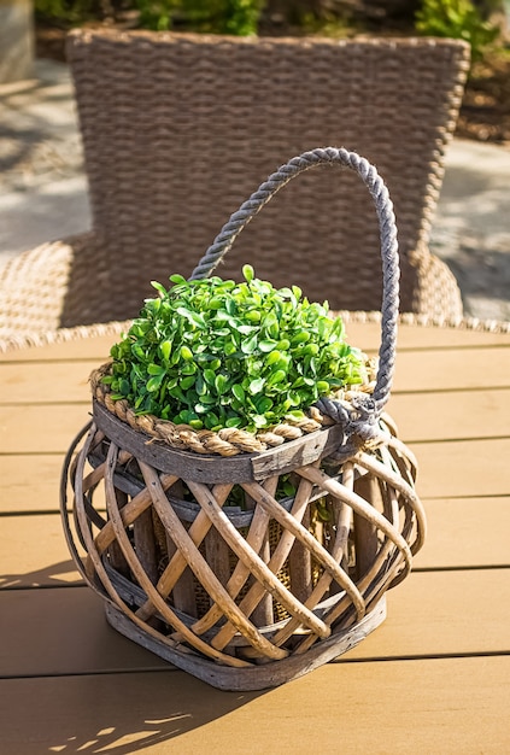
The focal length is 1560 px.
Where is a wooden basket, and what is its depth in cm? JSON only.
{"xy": [264, 546], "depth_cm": 107.9}
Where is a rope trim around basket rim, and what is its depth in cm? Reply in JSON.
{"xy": [229, 434], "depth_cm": 104.7}
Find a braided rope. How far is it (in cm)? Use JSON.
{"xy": [391, 273], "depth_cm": 110.1}
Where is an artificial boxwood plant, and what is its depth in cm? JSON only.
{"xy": [230, 355], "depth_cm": 107.2}
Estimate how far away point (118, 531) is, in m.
1.09
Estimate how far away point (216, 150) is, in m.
2.03
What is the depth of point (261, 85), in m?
1.97
